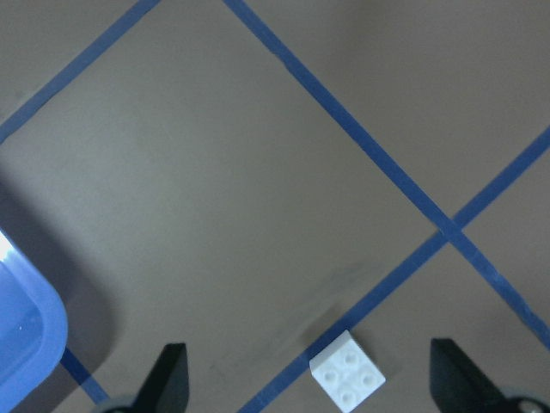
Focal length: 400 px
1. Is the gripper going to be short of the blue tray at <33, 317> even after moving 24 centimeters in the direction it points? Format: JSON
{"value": false}
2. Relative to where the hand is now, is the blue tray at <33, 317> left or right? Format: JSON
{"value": "left"}
